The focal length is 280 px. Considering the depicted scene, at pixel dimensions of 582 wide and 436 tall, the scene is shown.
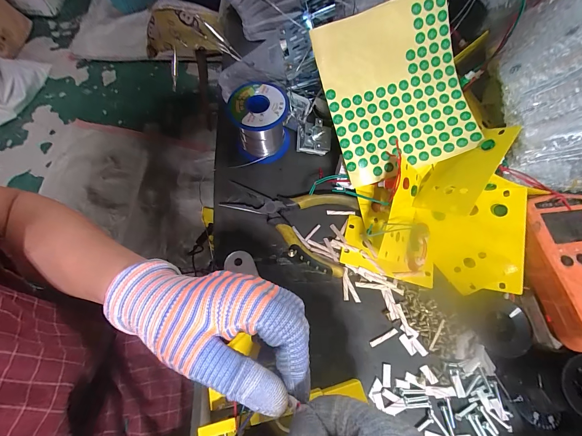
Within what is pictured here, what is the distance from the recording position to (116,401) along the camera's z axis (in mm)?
277

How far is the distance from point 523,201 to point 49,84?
83.74 inches

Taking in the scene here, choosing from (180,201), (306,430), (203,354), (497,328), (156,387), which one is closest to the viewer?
(306,430)

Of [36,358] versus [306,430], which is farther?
[36,358]

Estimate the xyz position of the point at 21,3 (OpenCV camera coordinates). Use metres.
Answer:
(-1.697, -1.350, 1.778)

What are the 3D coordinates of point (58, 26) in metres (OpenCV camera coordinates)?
(-1.506, -1.239, 1.830)

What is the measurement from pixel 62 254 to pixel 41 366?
8.3 centimetres

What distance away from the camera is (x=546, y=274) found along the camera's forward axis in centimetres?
24.0

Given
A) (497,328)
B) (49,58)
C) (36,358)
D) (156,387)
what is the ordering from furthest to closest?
1. (49,58)
2. (156,387)
3. (497,328)
4. (36,358)

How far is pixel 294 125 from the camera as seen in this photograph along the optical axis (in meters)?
0.358

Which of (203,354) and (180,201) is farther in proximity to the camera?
(180,201)

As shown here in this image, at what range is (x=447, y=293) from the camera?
0.933 feet

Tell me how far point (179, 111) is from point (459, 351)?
1.589 m

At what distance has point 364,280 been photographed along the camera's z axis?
0.286m

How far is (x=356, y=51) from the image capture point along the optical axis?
0.265m

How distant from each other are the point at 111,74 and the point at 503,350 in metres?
2.054

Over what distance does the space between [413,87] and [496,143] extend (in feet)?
0.303

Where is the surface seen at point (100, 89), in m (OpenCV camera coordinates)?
(-1.018, -0.691, 1.514)

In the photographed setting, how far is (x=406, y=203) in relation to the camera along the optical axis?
0.279 meters

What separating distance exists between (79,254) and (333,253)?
22.8 cm

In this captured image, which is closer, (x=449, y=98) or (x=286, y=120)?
(x=449, y=98)

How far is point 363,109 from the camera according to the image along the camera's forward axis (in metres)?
0.277

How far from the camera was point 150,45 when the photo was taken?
947 mm
